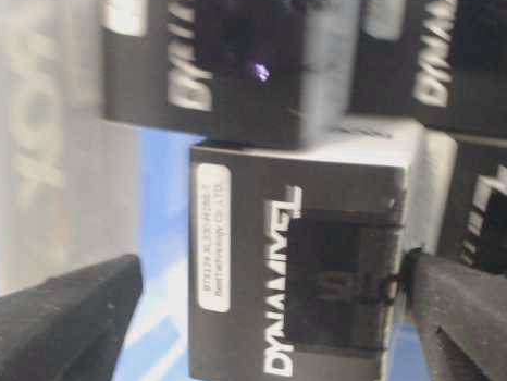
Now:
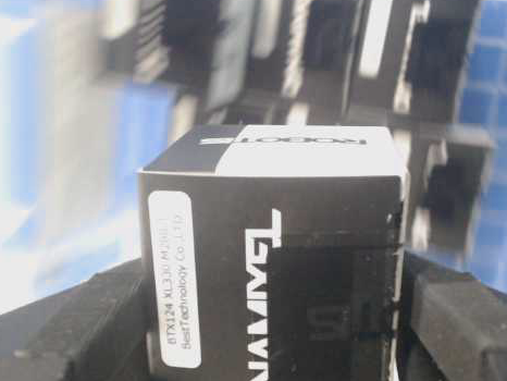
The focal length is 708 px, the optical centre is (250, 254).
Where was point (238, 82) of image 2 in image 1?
[340, 98]
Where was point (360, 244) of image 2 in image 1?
moved
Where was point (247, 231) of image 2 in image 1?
moved
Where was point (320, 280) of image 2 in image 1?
moved
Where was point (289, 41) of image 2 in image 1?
[433, 22]
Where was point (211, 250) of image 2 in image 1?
moved
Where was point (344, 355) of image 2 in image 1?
moved
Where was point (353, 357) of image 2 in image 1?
moved
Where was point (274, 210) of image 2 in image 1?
moved
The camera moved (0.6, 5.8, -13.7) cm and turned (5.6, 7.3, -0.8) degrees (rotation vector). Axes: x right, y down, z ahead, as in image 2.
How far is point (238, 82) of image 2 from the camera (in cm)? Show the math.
Same point in image 1: (340, 98)
Lens distortion: small
With the camera's turn undone = (340, 98) rotated by (-5.6, -7.3, 0.8) degrees = (250, 171)
Shift in y = 171 - 82 = 89 px
Pixels from centre = 171 - 254 = -83 px
Depth = (focal length * move down - pixels from centre * move ahead) / shift = (708 * 5.8 - (-83) * (-13.7)) / 89 = (4106.4 - 1137.1) / 89 = 2969.3 / 89 = 33.4 cm
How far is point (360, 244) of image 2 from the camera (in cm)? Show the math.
Same point in image 1: it moved, so can't triangulate
Estimated depth ≈ 12.1 cm
